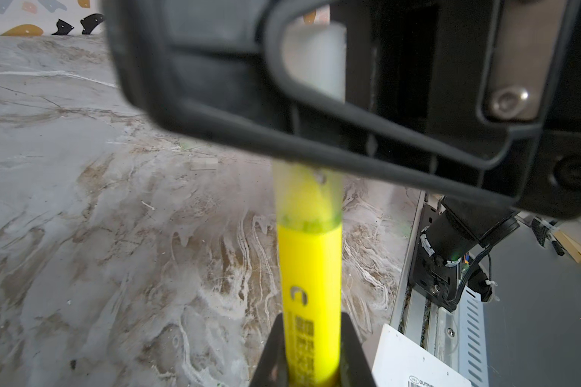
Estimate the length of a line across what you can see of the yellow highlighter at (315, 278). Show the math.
Real size: about 1.4 cm
Edges: (281, 281), (341, 277)
Size in the image = sqrt((341 - 281)^2 + (281 - 277)^2) = 60 px
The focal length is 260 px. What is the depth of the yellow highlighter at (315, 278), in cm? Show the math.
Depth = focal length * real size / size in the image = 260 * 1.4 / 60 = 6.1 cm
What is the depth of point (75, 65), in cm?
42.1
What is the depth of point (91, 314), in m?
0.21
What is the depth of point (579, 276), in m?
0.55
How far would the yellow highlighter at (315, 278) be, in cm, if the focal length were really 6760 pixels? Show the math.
Depth = focal length * real size / size in the image = 6760 * 1.4 / 60 = 157.7 cm
